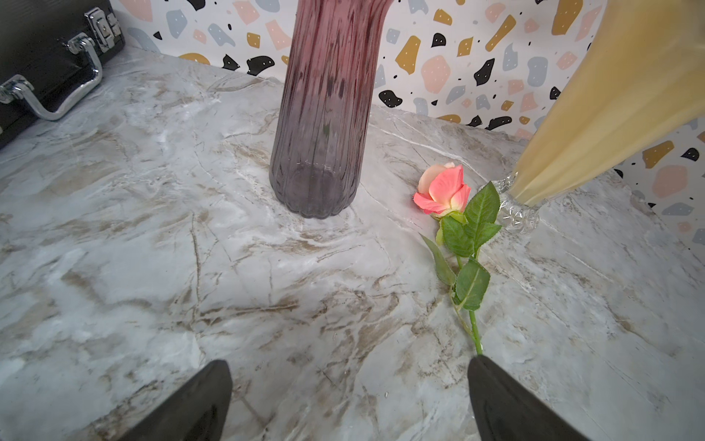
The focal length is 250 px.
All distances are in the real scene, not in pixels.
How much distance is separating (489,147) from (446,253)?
285mm

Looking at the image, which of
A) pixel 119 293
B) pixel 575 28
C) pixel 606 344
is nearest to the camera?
pixel 119 293

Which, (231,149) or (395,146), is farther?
(395,146)

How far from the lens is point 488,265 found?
29.9 cm

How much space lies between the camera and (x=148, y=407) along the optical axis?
163 millimetres

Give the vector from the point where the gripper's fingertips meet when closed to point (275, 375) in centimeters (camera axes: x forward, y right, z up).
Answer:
(9.4, -5.6, -5.4)

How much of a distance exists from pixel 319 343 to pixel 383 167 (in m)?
0.241

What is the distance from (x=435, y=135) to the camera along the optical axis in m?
0.444

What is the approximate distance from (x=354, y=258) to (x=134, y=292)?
0.628 feet

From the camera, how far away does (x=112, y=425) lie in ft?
0.508

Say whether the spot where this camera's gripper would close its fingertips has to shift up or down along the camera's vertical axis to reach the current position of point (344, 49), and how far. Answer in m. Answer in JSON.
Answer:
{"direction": "up", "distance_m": 0.169}

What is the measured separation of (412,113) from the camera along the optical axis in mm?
473

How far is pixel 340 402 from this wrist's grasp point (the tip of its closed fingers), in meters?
0.118

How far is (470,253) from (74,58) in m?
0.501

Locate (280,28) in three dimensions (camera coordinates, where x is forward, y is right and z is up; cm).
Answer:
(39.8, -10.9, 30.3)

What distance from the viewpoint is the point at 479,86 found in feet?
1.585

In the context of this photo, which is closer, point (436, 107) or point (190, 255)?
point (190, 255)

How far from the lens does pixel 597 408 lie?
0.231 metres

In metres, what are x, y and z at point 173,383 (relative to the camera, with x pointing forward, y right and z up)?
(0.172, -0.122, -0.101)

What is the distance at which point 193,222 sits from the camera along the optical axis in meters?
0.244

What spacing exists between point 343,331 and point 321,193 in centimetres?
12.5

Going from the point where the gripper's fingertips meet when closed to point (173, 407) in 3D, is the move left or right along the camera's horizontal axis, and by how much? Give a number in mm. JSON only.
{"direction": "left", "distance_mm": 49}

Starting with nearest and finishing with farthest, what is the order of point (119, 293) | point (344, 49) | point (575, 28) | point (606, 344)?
point (344, 49) → point (119, 293) → point (606, 344) → point (575, 28)

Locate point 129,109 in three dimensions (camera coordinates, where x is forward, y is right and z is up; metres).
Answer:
(0.309, -0.274, 0.141)

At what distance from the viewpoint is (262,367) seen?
19.0 cm

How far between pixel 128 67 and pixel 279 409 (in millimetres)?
464
